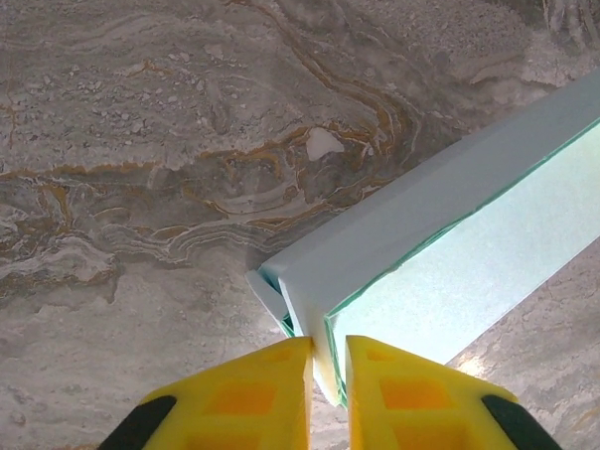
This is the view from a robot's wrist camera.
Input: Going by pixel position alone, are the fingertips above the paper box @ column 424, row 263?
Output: no
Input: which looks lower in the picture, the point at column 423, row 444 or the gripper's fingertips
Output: the point at column 423, row 444
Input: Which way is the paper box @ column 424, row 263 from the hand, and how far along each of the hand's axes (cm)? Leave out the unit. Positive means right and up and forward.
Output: (+2.8, +1.0, +2.6)
